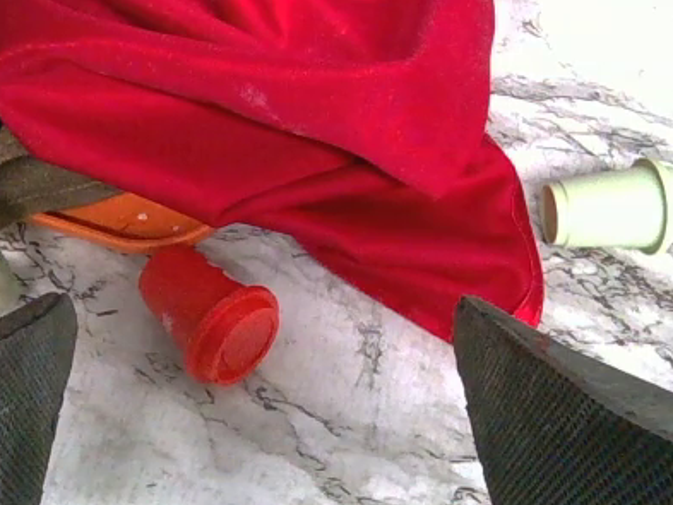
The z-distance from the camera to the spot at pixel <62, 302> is 138 mm.
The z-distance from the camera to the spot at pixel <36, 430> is 124 mm.
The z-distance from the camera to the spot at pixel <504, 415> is 120 mm.
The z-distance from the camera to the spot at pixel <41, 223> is 236 mm.
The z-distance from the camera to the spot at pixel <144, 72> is 197 mm.
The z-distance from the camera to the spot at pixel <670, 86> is 327 mm.
